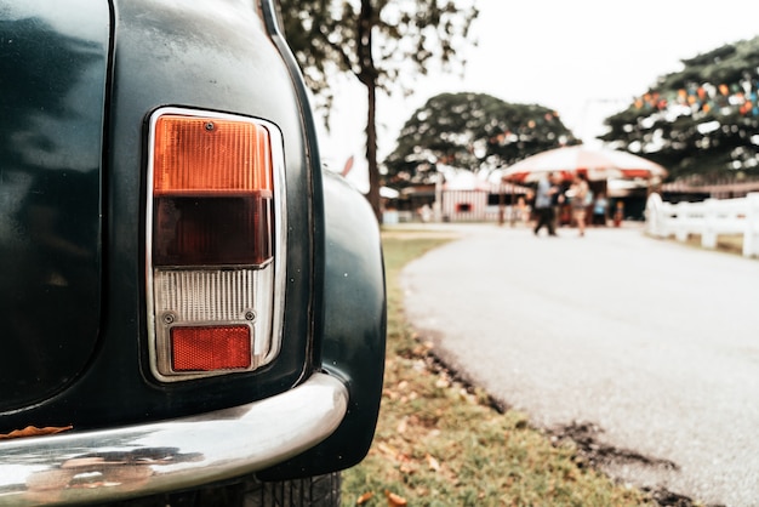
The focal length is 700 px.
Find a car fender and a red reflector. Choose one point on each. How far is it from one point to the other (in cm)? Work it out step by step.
Car fender: at (349, 329), depth ≈ 70.3 cm
Red reflector: at (210, 348), depth ≈ 66.1 cm
Gap in the image plane ≈ 13.0 cm
Depth gap = 70.3 - 66.1 = 4.2 cm
Total distance = √(gap in the image plane² + depth gap²) = √(13.0² + 4.2²) = 13.7 cm
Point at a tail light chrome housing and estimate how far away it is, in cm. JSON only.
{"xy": [213, 244], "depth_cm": 65.7}
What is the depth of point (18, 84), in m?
0.645
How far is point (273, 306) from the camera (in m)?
0.667
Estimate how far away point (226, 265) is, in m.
0.659
